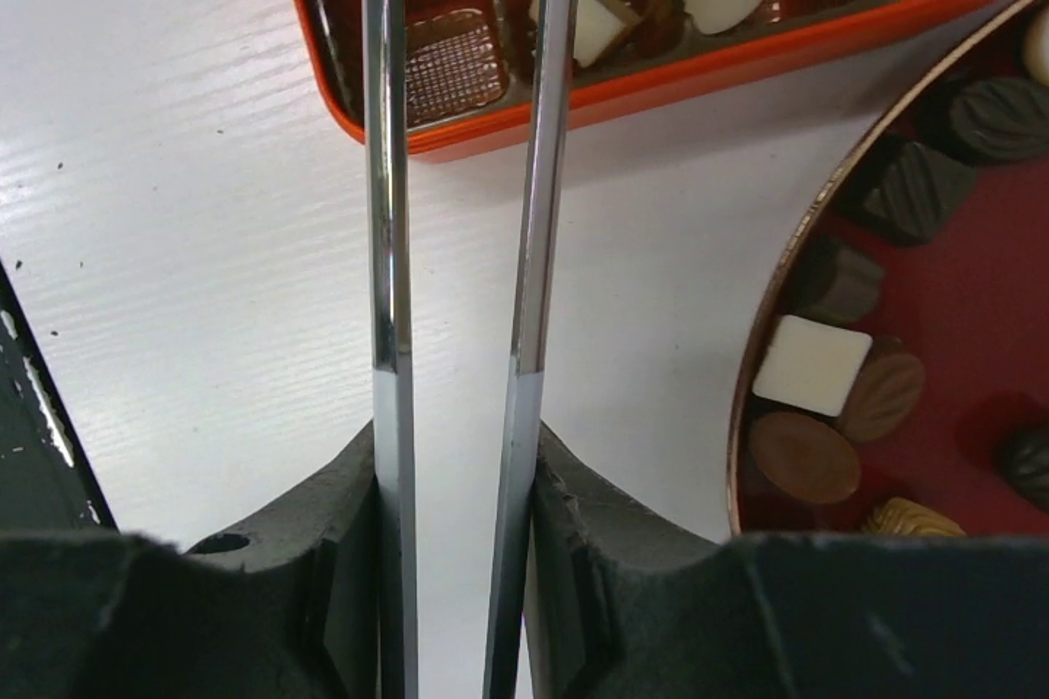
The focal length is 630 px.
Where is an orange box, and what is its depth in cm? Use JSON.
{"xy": [468, 35], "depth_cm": 19.8}
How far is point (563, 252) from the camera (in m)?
0.214
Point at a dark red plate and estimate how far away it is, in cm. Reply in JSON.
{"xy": [982, 290], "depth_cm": 19.5}
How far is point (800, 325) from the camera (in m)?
0.190
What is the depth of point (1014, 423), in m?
0.203
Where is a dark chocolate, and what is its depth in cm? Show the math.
Position in the image: (1043, 450)
Edge pixels: (1040, 427), (1040, 508)
Apparent size = 508 - 427 = 81 px
Real size: about 2.5 cm
Distance = focal length * real size / apparent size = 630 * 2.5 / 81 = 19.4 cm
